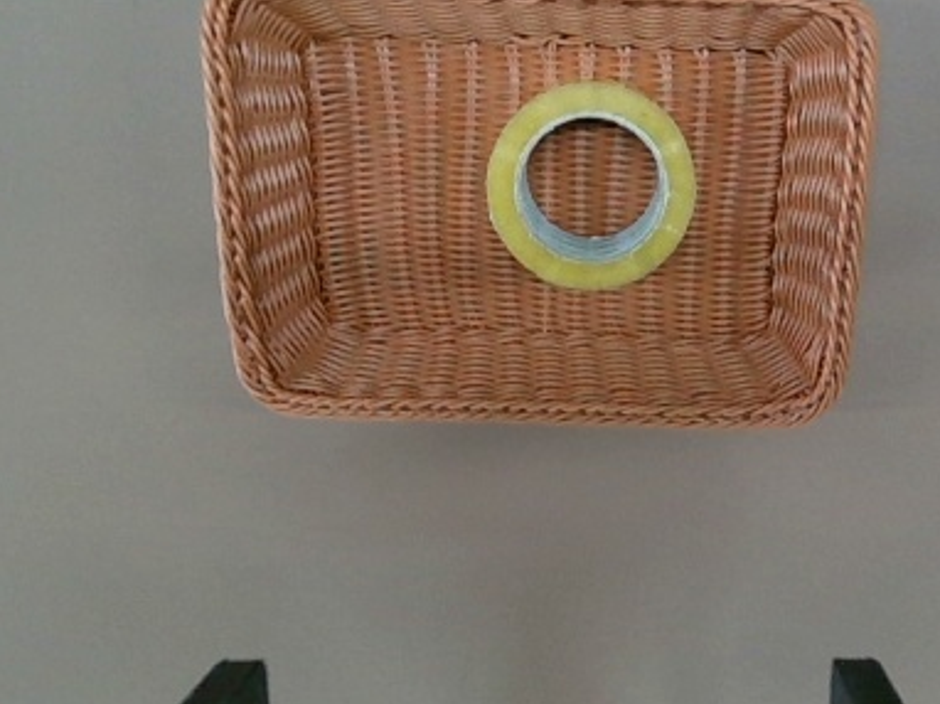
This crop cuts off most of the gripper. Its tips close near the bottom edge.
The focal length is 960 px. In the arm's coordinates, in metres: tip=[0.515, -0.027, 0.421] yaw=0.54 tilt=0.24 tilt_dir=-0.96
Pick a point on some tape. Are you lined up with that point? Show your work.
Tape: pixel (591, 188)
Spot straight below the gripper: (580, 196)
Gap right in the image ≈ 0.007 m
Gap up in the image ≈ 0.005 m
Image right, in the arm's axes = (cos(yaw), sin(yaw)) = (cos(0.54), sin(0.54)) = (0.858, 0.514)
Image up, in the arm's axes = (-sin(yaw), cos(yaw)) = (-0.514, 0.858)
Move = gap right * image right + gap up * image up = 0.007 * (0.858, 0.514) + 0.005 * (-0.514, 0.858) = (0.003, 0.008) m
New position = tip + move = (0.515, -0.027) + (0.003, 0.008) = (0.518, -0.019) m
Length of the move = sqrt(0.003^2 + 0.008^2) = 0.009 m
Lined up (within 0.02 m)? 0.009 < 0.02, so yes
